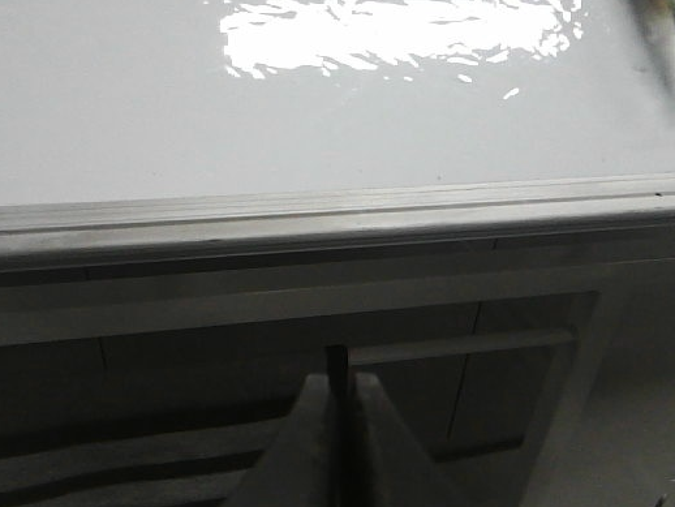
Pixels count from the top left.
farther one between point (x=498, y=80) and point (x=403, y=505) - point (x=498, y=80)
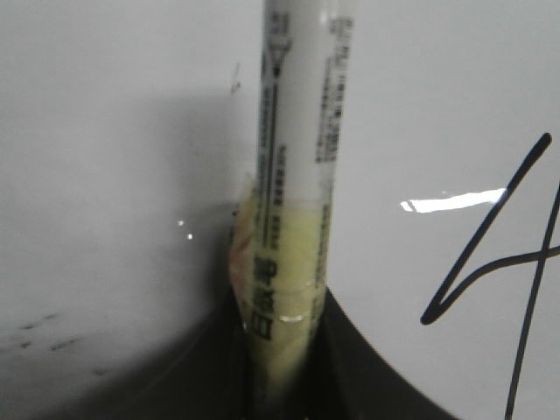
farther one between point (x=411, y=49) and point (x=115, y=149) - point (x=411, y=49)
